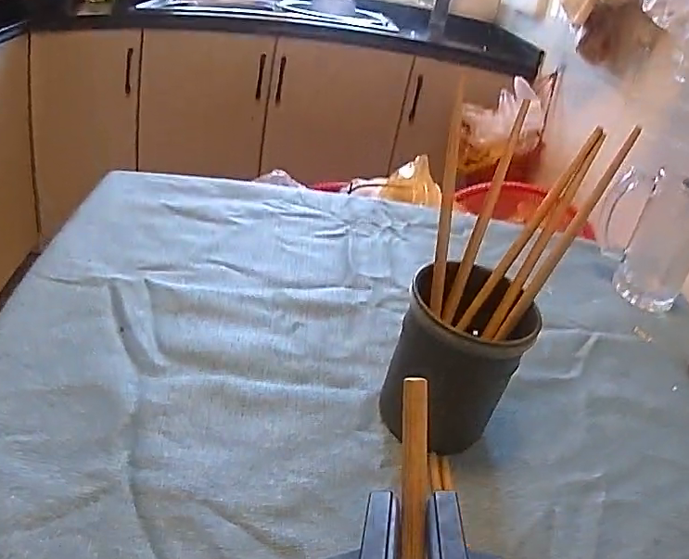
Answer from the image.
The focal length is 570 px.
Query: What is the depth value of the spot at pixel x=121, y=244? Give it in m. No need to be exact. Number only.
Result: 0.50
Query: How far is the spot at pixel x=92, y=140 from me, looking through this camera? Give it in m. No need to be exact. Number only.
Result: 1.52
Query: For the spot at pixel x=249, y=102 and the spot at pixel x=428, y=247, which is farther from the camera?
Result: spot at pixel x=249, y=102
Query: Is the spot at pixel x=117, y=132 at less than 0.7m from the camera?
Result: no
